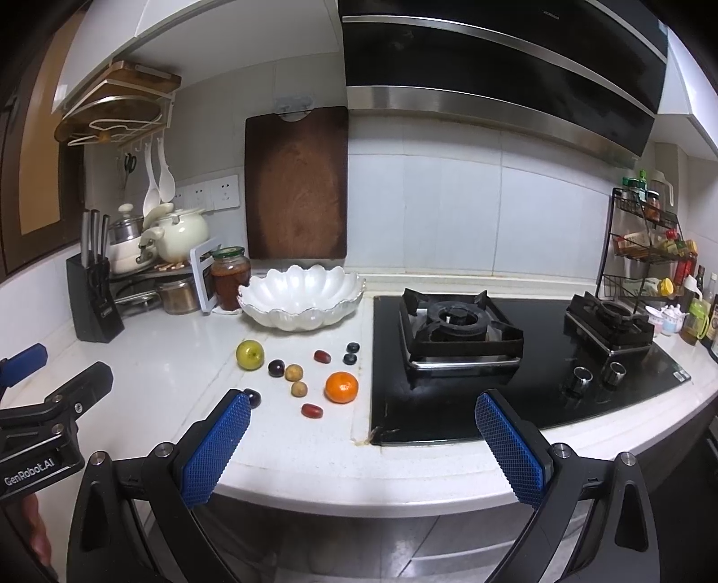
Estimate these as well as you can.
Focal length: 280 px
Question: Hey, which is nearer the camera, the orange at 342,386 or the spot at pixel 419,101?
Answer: orange at 342,386

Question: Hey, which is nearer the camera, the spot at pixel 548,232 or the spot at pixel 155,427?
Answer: spot at pixel 155,427

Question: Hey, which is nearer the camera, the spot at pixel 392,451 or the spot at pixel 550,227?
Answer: spot at pixel 392,451

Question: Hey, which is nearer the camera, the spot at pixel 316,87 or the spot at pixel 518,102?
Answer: spot at pixel 518,102

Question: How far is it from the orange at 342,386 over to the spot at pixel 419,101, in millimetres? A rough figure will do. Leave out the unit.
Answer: 568

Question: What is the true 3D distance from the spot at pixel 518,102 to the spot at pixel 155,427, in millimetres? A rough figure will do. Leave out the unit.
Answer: 902

